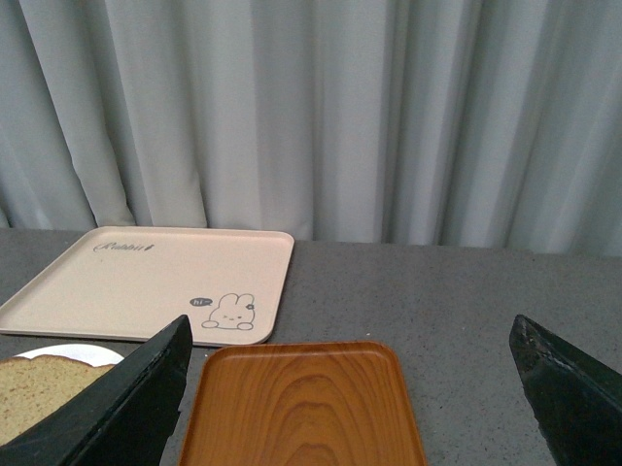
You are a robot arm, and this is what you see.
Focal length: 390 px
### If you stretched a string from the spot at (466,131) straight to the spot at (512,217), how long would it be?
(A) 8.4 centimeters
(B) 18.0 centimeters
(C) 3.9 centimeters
B

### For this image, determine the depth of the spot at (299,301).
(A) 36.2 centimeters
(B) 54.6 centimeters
B

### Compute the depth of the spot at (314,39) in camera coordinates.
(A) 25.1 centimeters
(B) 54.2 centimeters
B

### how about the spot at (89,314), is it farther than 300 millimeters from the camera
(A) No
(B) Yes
B

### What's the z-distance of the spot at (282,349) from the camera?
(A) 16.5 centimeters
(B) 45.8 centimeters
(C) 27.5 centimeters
B

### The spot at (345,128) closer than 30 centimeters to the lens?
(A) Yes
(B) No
B

